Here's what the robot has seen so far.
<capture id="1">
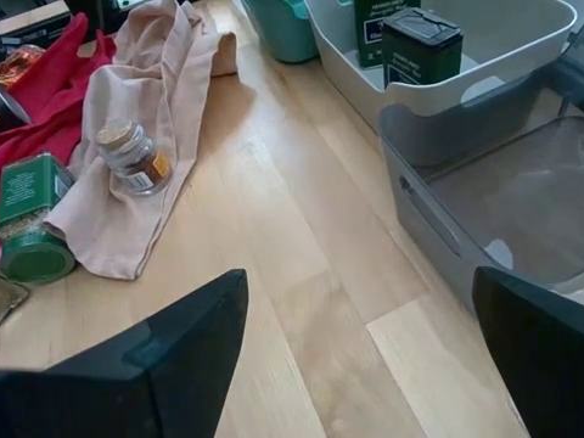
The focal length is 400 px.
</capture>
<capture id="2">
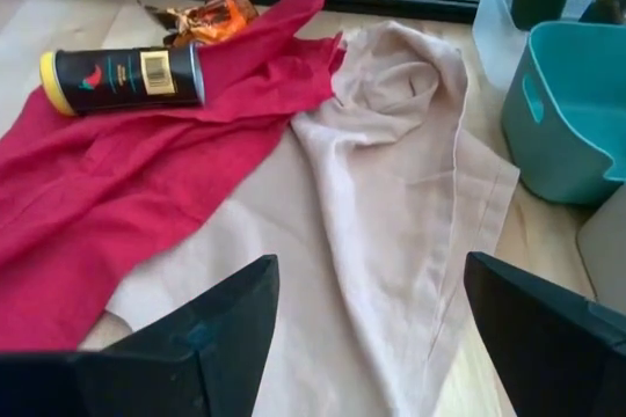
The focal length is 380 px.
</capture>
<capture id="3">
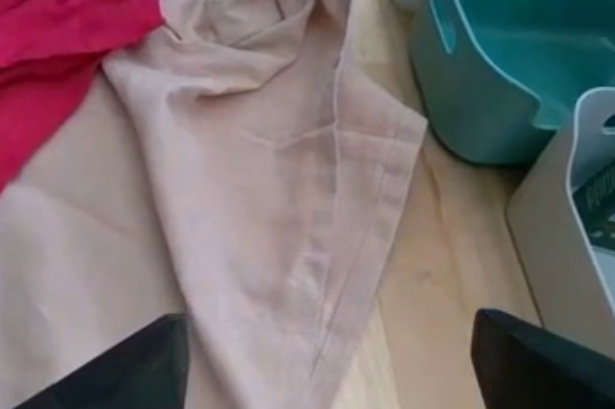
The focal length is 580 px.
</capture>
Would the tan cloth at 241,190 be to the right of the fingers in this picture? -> Nope
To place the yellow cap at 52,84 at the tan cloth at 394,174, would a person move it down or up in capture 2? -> Down
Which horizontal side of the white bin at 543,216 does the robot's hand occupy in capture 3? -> Left
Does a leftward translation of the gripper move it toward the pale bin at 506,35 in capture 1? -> Nope
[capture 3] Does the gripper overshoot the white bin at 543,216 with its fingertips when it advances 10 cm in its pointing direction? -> Nope
